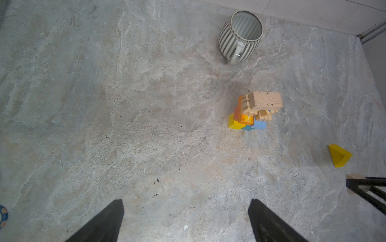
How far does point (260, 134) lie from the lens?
1.159ft

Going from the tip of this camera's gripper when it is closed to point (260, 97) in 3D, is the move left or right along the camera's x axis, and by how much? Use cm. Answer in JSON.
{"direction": "right", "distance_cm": 13.9}

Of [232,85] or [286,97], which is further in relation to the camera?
[286,97]

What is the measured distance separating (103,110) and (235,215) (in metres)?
0.361

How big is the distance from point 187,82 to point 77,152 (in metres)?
0.279

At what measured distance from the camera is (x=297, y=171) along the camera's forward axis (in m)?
0.349

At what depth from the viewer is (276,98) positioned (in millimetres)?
258

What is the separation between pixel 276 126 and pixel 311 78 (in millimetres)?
223

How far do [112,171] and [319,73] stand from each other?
658 mm

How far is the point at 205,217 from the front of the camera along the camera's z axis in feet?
0.932

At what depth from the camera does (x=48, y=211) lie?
239 millimetres

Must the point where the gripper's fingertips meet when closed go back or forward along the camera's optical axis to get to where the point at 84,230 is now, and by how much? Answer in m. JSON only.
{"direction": "back", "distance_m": 0.026}

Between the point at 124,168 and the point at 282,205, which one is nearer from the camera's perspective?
the point at 124,168

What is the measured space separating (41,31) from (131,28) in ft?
0.644

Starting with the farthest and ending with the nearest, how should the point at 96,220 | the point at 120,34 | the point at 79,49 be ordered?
the point at 120,34 > the point at 79,49 > the point at 96,220

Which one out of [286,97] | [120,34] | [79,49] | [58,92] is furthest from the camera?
[286,97]

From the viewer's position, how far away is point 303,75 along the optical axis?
43.0 centimetres

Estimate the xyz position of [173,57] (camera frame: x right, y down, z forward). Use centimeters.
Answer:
(-3.6, -17.6, 35.7)

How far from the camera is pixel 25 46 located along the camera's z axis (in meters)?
0.296

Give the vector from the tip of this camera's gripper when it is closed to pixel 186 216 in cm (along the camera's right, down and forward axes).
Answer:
(0.2, 11.6, 18.4)

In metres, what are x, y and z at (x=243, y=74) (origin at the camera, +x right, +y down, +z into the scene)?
(0.164, -0.146, 0.388)

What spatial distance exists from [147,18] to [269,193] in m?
0.525

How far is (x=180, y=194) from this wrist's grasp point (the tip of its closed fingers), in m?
0.207

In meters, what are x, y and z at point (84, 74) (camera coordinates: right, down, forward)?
(-0.230, -0.116, 0.305)

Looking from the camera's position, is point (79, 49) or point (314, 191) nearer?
point (79, 49)

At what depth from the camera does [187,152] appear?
30.7cm

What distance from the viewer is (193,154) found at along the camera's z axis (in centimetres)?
30.9
